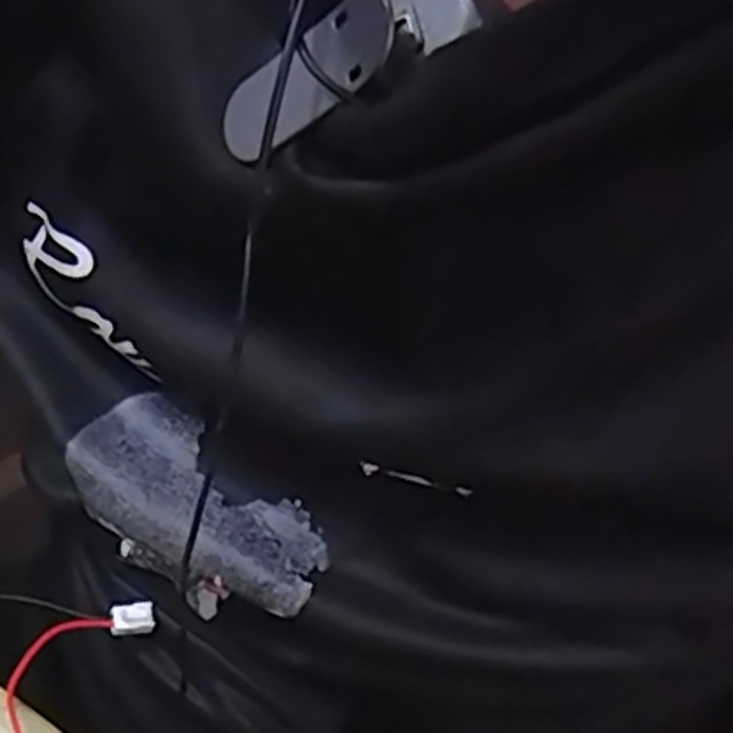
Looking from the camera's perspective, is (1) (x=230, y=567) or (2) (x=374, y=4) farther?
(1) (x=230, y=567)

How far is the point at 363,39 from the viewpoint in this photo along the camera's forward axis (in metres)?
0.176

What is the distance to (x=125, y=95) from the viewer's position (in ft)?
0.735

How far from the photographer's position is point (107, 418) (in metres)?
0.284

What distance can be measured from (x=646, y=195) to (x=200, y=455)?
5.82 inches

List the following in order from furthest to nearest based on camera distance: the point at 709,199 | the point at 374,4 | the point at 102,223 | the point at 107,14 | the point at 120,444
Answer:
the point at 120,444 > the point at 102,223 > the point at 107,14 > the point at 709,199 > the point at 374,4

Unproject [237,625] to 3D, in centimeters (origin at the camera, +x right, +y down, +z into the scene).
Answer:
(-4.0, 8.1, 29.9)

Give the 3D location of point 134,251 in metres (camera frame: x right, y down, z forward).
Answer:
(-0.059, -0.029, 0.246)

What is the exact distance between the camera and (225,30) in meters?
0.198

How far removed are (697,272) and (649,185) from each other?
0.022 metres

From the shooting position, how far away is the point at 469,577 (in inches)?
10.30

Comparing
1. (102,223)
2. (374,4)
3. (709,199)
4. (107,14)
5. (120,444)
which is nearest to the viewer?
(374,4)

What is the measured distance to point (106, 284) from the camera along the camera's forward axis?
254mm

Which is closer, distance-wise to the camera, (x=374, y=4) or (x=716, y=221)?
(x=374, y=4)

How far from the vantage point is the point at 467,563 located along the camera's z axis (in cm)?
25.9

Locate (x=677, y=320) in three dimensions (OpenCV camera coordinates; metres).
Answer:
(0.063, -0.009, 0.204)

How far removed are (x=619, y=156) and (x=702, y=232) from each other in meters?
0.024

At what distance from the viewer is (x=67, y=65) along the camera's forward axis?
0.780ft

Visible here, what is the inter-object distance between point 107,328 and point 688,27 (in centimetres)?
15.9

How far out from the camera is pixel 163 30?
20.8 centimetres

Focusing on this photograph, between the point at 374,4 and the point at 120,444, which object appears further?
the point at 120,444

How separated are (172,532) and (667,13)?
179 millimetres

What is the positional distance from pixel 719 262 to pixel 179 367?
0.435 ft
